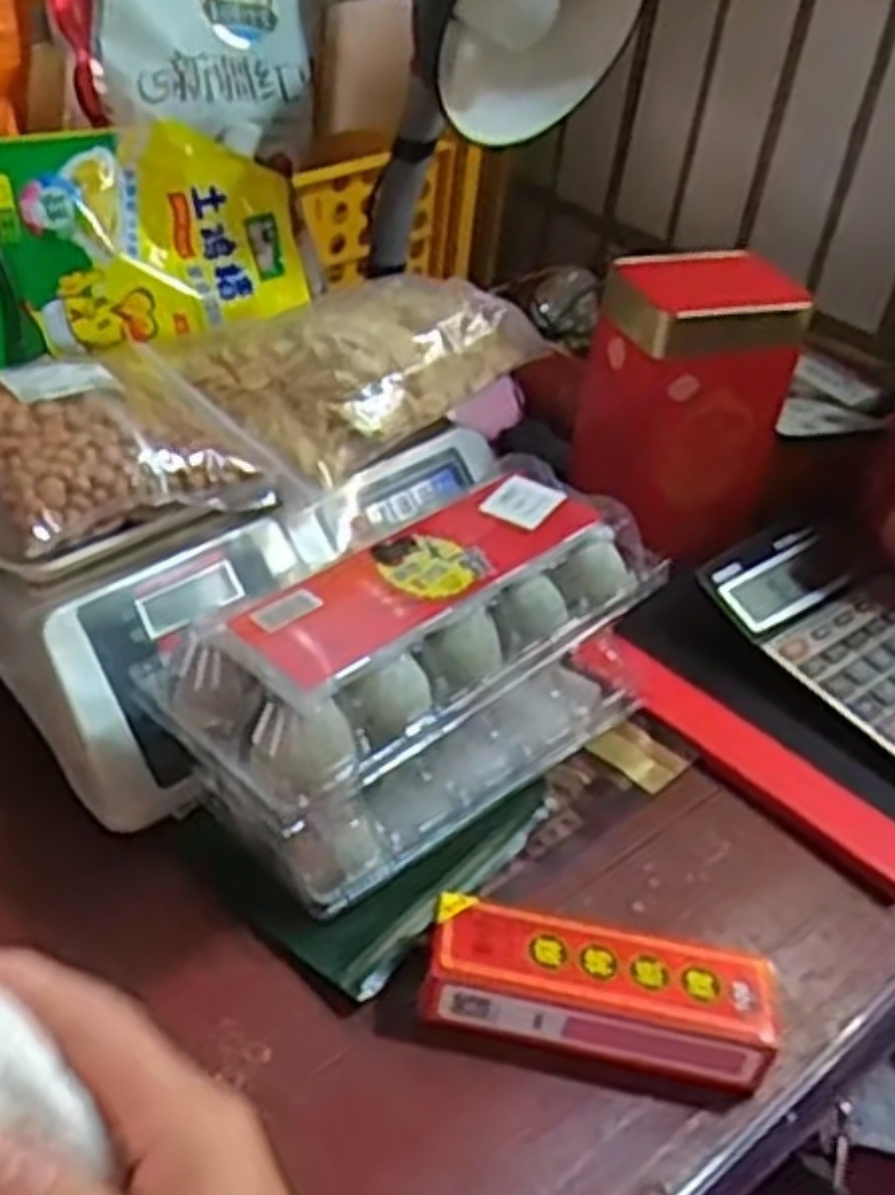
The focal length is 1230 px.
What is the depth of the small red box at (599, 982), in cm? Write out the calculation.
Edges: (428, 956), (779, 1030)
Real size ≈ 14.4 cm
Size in the image = √((779 - 428)² + (1030 - 956)²) = 359 px
Distance from the camera = focal length × real size / size in the image = 1230 × 14.4 / 359 = 49.3 cm
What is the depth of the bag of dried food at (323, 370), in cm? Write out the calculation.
Edges: (225, 427), (536, 330)
Real size ≈ 18.0 cm
Size in the image = √((536 - 225)² + (427 - 330)²) = 326 px
Distance from the camera = focal length × real size / size in the image = 1230 × 18.0 / 326 = 67.9 cm
